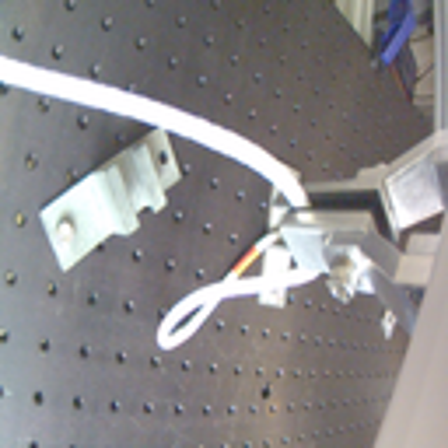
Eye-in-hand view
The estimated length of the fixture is 0.09 m.
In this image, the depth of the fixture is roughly 0.19 m.
